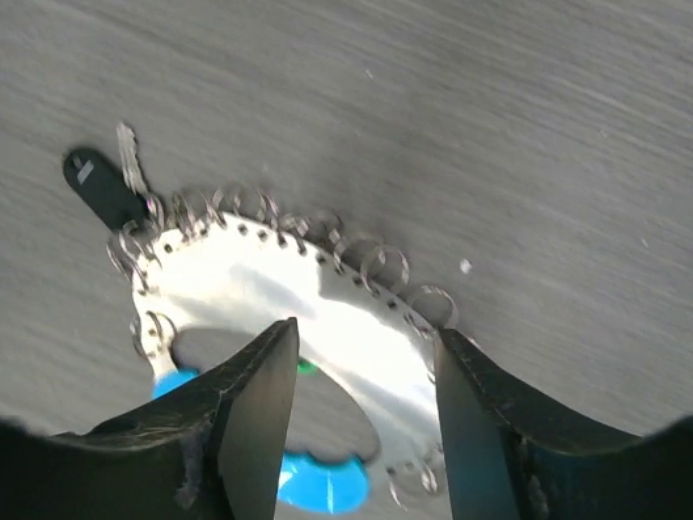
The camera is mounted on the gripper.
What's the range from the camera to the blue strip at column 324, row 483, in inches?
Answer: About 9.9 inches.
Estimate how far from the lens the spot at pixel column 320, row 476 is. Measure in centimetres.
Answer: About 25.1 centimetres.
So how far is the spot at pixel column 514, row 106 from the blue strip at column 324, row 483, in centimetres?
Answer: About 20.0 centimetres.
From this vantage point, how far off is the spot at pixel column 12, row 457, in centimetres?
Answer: About 3.9 centimetres.
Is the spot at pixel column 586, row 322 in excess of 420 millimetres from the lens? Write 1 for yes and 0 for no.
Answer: 0
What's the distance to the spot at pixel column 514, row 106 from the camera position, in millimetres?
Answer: About 224 millimetres.
